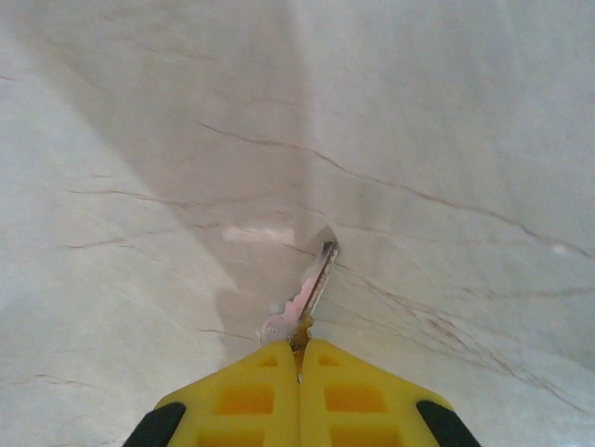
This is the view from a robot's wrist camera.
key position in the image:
x=311, y=293
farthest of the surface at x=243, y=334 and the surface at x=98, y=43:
The surface at x=243, y=334.
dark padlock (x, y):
Can't see any dark padlock.
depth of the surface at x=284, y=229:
88mm.
